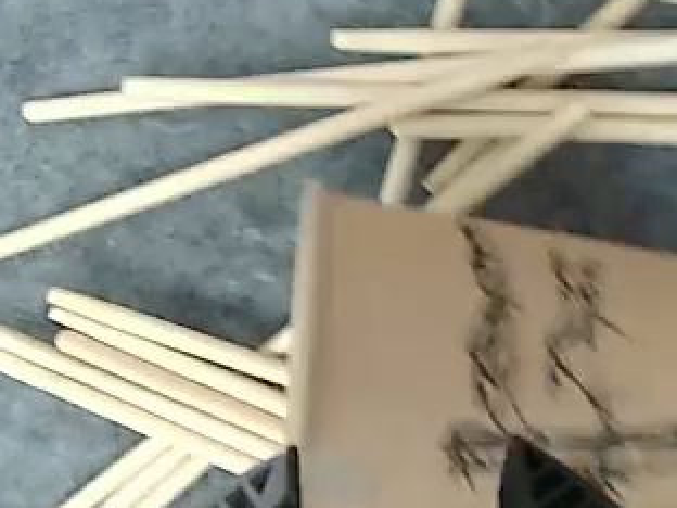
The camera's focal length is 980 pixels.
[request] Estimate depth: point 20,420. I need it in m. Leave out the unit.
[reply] 0.263
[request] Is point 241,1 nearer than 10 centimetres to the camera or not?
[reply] Nope.
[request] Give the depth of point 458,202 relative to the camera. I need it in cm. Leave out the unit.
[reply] 23.1
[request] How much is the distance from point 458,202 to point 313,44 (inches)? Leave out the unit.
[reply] 2.2
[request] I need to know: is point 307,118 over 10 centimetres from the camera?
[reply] Yep.
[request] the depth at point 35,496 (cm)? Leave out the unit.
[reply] 26.0
